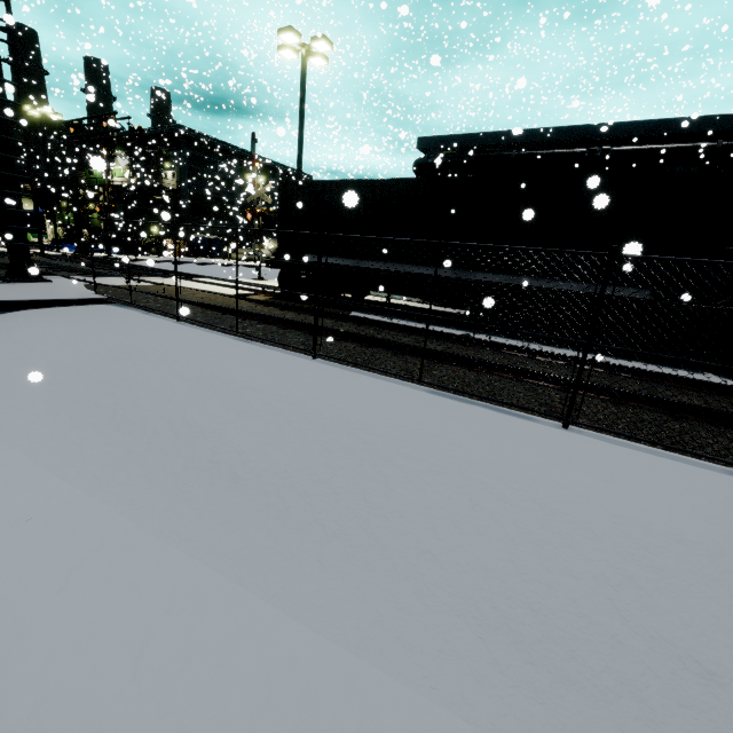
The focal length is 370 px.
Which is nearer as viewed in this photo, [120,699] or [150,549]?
[120,699]

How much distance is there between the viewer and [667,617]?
2.32 meters

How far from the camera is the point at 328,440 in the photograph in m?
3.89

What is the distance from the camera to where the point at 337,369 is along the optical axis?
20.5 ft

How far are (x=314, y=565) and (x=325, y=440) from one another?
1390 millimetres

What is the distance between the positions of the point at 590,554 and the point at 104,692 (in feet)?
9.61

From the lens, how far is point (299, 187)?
12703 mm

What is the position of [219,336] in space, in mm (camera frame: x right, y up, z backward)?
(-3109, 641, -7742)

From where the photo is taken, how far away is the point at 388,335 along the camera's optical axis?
8.94 m

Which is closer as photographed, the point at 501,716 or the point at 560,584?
the point at 501,716

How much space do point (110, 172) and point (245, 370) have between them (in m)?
64.0

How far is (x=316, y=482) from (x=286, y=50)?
18643 millimetres

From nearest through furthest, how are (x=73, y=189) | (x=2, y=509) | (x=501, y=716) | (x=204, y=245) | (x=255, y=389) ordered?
1. (x=501, y=716)
2. (x=2, y=509)
3. (x=255, y=389)
4. (x=73, y=189)
5. (x=204, y=245)

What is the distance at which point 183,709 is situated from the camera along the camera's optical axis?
136 cm

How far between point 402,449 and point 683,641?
2.32 metres

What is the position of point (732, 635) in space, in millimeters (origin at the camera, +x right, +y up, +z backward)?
(2209, -1622, -2213)

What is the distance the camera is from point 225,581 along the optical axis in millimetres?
1894

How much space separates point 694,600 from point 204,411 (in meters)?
4.69

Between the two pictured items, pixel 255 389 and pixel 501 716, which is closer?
pixel 501 716

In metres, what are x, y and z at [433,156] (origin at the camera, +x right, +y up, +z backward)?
(4.70, 14.74, -25.70)

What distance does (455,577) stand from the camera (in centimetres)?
262

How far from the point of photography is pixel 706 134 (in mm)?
19625

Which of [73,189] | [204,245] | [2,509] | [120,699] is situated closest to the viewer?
[120,699]
